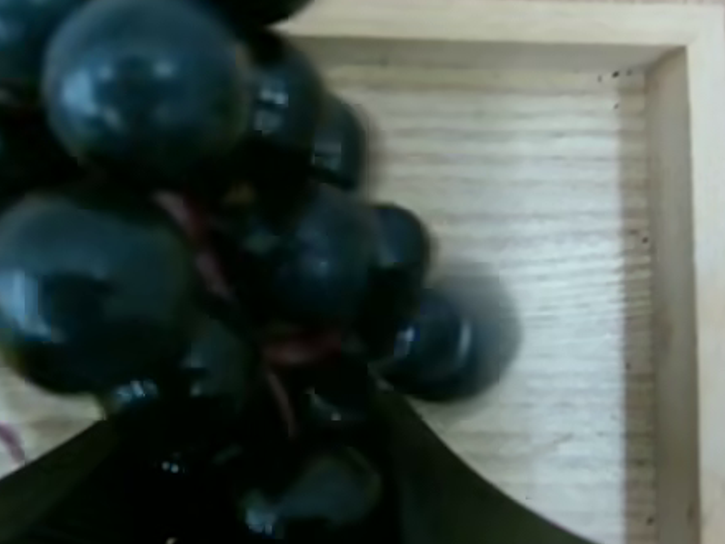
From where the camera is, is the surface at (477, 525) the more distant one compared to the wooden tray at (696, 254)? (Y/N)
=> N
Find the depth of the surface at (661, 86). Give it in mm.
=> approximately 125 millimeters
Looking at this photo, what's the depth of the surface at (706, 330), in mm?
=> approximately 118 millimeters
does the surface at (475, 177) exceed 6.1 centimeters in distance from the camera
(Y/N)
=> Y
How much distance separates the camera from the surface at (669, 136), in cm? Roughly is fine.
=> approximately 12 centimeters
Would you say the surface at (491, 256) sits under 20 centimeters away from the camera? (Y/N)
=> Y
